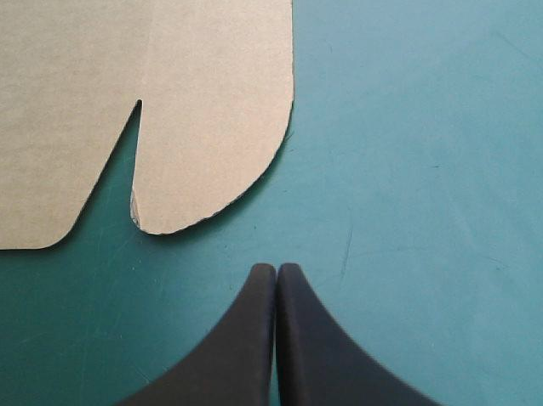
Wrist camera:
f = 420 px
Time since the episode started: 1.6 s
For this image, determine the depth of the spot at pixel x=127, y=67. I need it in centimetres. Digits only.
Answer:
28.3
Camera-to-pixel x=404, y=316 range, in centimetres? Digits only.
Answer:
21.8
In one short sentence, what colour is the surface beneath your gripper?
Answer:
The surface is a dark teal green.
Distance of pixel x=203, y=228 from the lens, in centimetres? Digits only.
Answer:
24.1
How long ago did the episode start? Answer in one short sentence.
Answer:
The episode started 1.6 s ago.
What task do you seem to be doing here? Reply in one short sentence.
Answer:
I can't tell for sure, but I may be about to handle the flat piece with the notched edge.
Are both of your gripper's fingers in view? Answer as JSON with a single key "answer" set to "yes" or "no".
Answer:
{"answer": "yes"}
